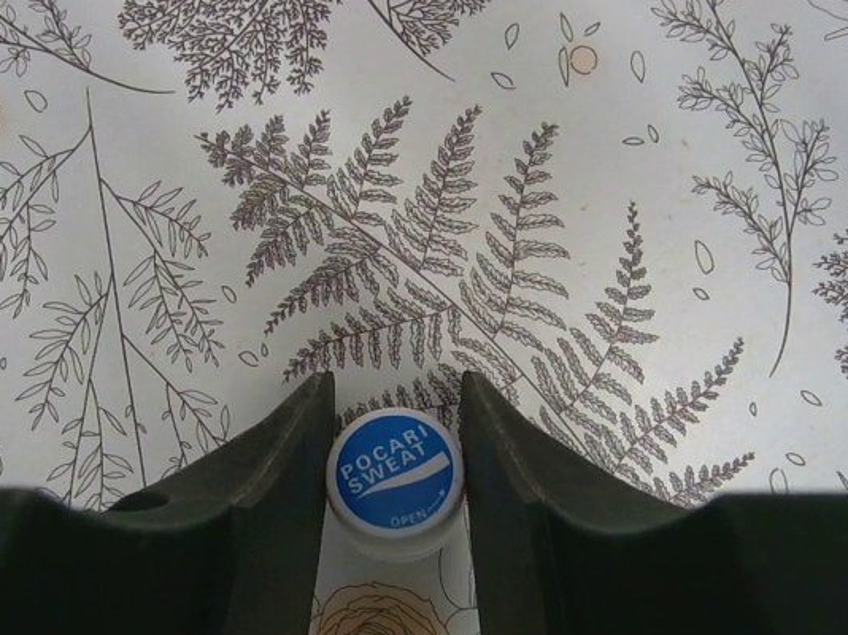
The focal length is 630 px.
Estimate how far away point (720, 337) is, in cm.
15.4
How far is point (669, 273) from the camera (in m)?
0.155
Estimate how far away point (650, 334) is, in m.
0.155
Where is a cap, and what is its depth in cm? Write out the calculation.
Position in the image: (396, 477)
Endpoints: (395, 408), (395, 561)
Span in pixels = 561 - 408 = 153 px
Actual span ≈ 3.1 cm
Distance from the camera = focal length · actual span / span in pixels = 630 · 3.1 / 153 = 12.8 cm
